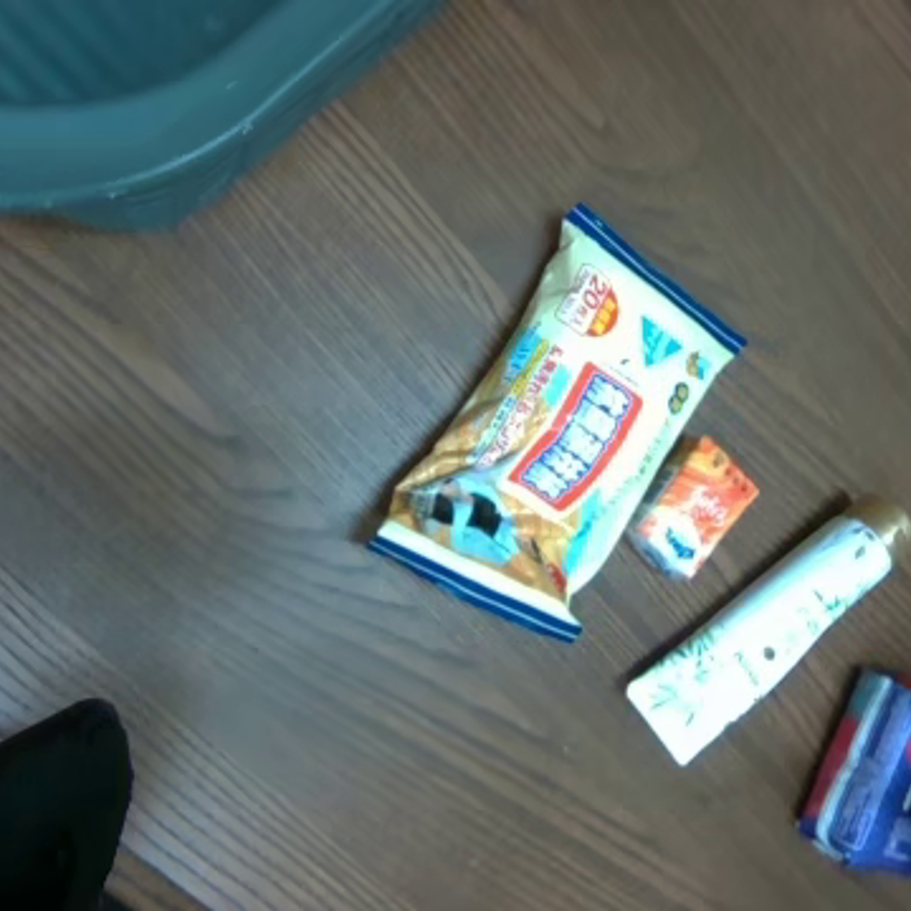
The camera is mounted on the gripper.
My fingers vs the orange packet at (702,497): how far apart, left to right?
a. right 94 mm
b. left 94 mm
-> a
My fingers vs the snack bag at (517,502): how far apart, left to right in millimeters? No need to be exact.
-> left 16 mm
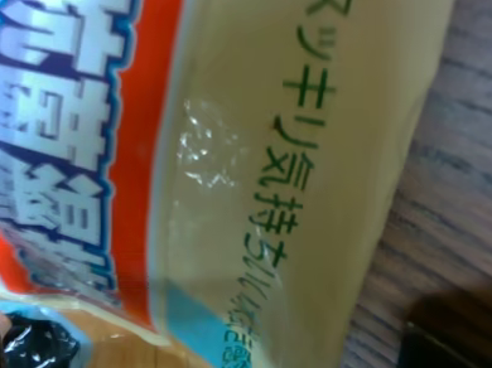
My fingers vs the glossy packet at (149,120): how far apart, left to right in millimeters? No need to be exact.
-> left 7 mm
